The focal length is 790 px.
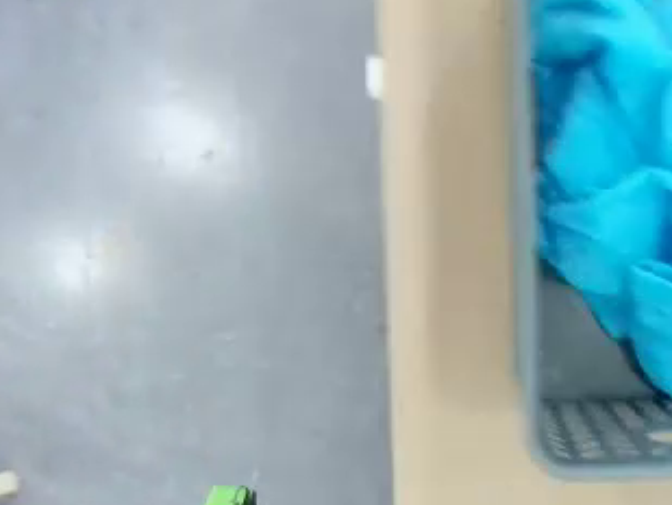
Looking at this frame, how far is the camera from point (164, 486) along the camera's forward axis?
4.532 feet

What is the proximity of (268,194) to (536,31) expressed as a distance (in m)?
0.971

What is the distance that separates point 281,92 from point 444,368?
94.8cm

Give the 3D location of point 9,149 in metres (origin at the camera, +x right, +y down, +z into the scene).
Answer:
(-0.622, -0.190, 1.405)

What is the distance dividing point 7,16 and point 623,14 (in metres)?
1.350

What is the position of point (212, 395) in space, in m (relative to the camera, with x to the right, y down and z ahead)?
(-0.221, 0.248, 1.364)

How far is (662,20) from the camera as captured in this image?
0.368 metres

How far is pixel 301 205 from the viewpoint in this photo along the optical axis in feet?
4.374

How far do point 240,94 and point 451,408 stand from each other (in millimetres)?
980

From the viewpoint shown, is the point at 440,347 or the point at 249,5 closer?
the point at 440,347

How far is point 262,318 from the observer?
4.421 ft

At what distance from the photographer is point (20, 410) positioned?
1.415 m

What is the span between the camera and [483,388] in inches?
18.11

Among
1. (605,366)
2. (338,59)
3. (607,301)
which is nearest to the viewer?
(607,301)

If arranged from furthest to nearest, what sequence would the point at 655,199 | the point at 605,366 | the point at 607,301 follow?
the point at 605,366
the point at 607,301
the point at 655,199

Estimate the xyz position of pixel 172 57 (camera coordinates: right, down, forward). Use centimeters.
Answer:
(-29.5, -34.1, 135.7)

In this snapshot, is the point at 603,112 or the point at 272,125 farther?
the point at 272,125

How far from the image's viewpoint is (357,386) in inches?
52.36

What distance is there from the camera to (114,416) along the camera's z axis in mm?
1389

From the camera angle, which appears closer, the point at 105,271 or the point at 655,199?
the point at 655,199

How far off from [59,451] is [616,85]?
131.6 cm

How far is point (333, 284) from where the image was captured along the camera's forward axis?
1.330 metres

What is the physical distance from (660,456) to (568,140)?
0.161m
